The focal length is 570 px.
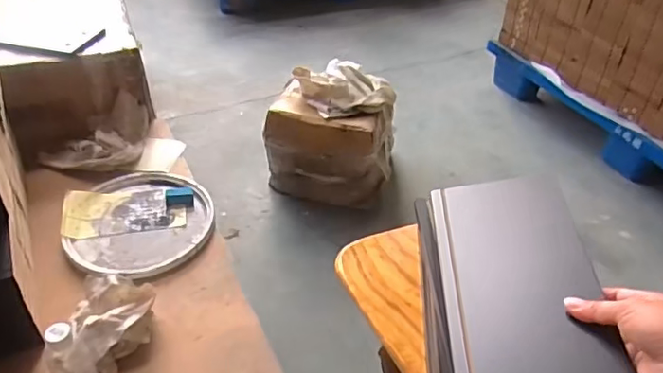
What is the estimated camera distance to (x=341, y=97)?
1353 mm

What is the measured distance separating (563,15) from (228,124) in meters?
1.042

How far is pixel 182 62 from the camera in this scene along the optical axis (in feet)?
6.754

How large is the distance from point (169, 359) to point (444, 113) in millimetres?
1226

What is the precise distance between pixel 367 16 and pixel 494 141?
3.227ft

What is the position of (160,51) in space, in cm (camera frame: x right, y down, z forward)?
(-62.4, -49.2, 209.4)

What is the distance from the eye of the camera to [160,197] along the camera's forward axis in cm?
123.2

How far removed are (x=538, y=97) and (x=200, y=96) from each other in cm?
114.2

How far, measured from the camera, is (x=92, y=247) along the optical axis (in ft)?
3.669

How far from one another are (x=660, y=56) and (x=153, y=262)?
1.320 metres

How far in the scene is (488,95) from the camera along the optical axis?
77.45 inches

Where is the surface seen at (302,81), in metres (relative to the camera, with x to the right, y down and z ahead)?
(-0.071, -0.258, 1.415)

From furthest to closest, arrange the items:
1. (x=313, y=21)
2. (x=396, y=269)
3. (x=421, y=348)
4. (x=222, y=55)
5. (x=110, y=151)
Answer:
(x=313, y=21)
(x=222, y=55)
(x=110, y=151)
(x=396, y=269)
(x=421, y=348)

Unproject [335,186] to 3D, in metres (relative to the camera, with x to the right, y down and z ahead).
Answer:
(0.011, -0.001, 1.451)

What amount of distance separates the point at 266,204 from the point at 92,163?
16.80 inches

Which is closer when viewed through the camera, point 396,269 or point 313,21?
point 396,269

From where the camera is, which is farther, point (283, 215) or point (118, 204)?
point (283, 215)

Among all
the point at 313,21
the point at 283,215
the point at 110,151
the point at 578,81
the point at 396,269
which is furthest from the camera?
the point at 313,21

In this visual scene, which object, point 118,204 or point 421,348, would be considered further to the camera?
point 118,204

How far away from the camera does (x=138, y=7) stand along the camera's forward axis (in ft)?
7.641

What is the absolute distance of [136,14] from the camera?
7.448 ft

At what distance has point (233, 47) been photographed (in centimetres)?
216.8

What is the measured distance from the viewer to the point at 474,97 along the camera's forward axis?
1.941 meters
